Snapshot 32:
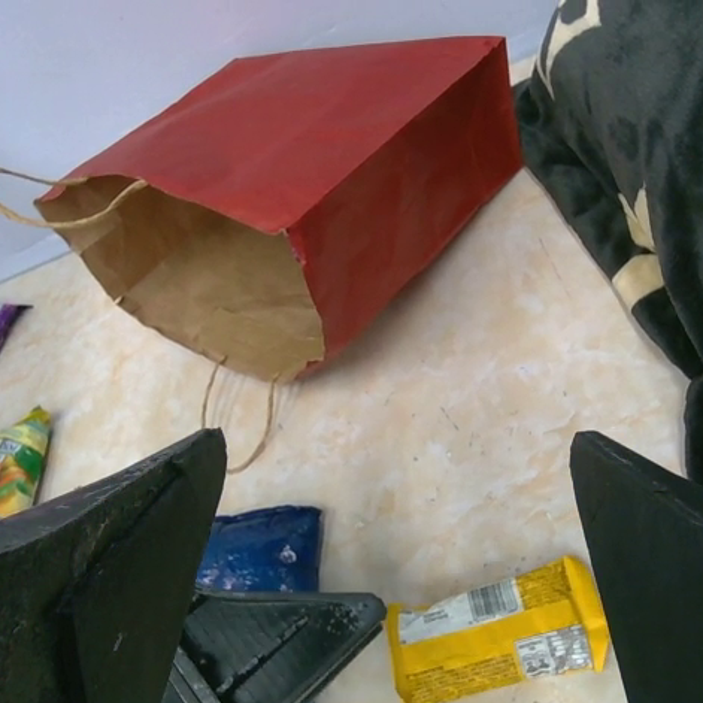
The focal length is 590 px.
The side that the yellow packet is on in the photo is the right.
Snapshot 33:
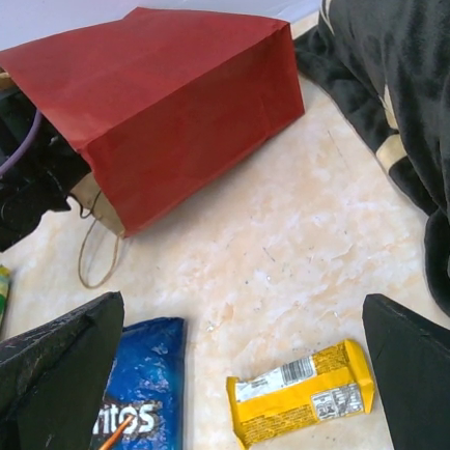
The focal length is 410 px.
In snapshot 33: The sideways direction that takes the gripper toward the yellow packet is right.
